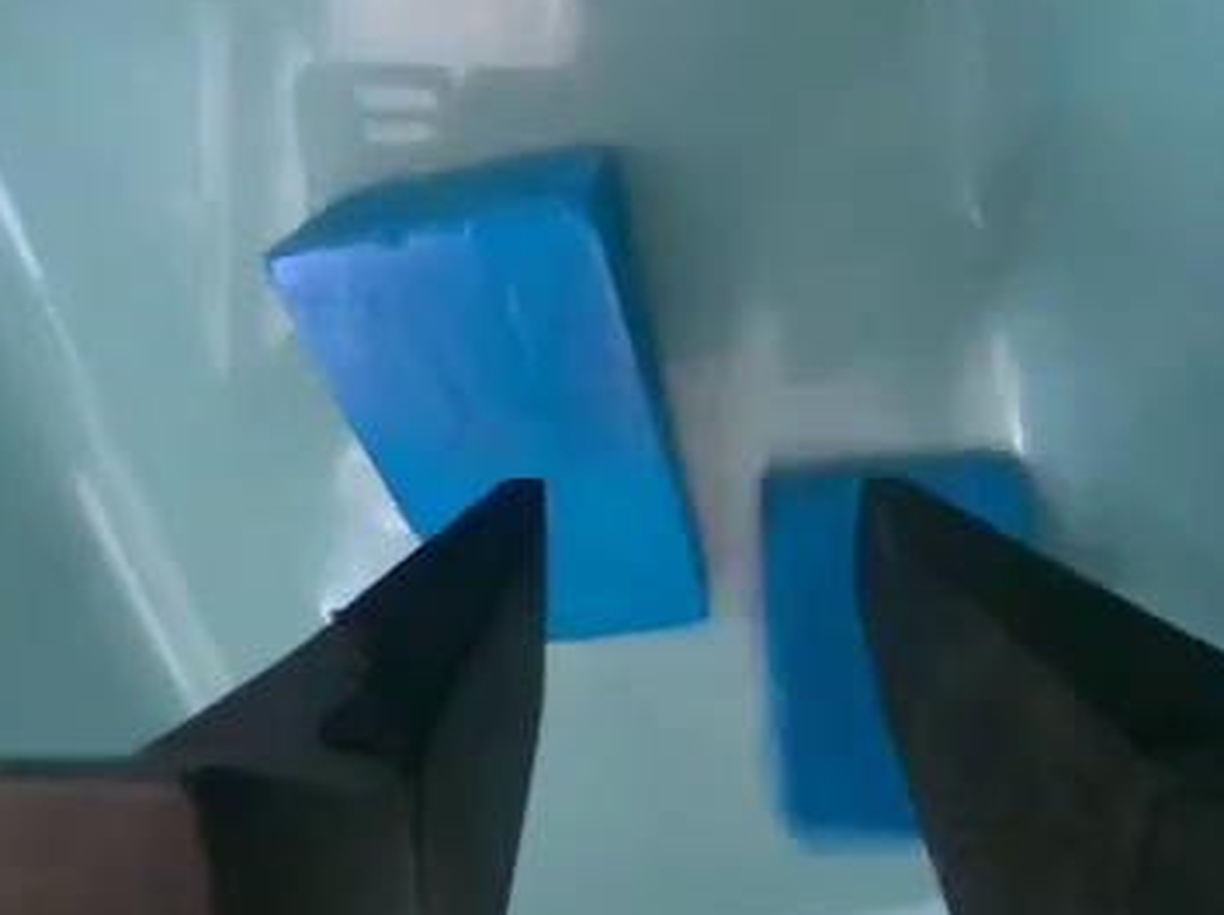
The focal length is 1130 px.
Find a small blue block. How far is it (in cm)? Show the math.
Position in the image: (455, 285)
Edges: (360, 441), (655, 378)
Span in the image = √((655 − 360)² + (441 − 378)²) = 302 px
Real span ≈ 3.1 cm
Distance from the camera = focal length × real span / span in the image = 1130 × 3.1 / 302 = 11.6 cm
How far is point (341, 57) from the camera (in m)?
0.132
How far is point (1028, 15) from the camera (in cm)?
12.0
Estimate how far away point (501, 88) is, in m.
0.131
